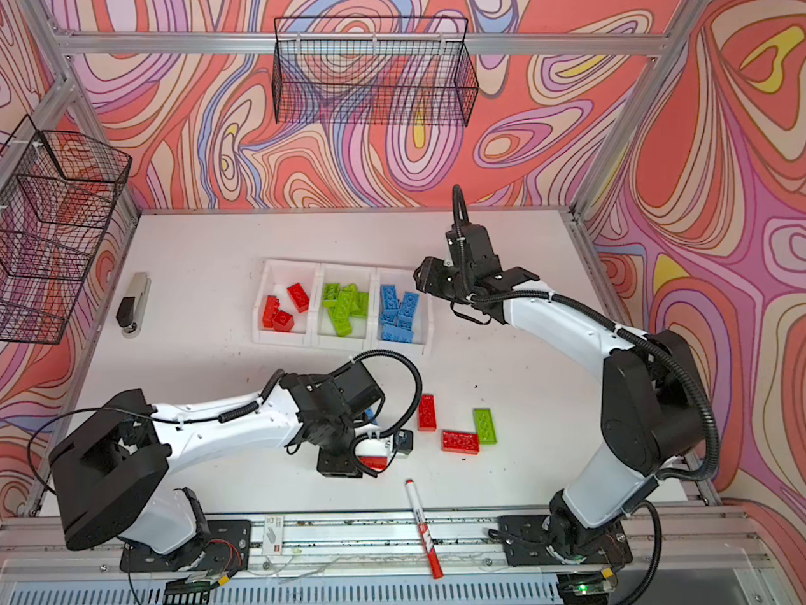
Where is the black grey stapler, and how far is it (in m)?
(130, 313), 0.990 m
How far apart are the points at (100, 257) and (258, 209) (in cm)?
40.4
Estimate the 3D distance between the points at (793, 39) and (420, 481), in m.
0.896
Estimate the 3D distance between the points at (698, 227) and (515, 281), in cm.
47.2
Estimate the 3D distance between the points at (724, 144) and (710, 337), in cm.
34.1
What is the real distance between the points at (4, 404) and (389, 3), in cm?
100.1
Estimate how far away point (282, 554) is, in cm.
74.1
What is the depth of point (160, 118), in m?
1.070
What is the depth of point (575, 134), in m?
1.116
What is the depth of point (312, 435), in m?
0.599
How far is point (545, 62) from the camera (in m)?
0.995
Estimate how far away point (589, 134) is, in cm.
111.8
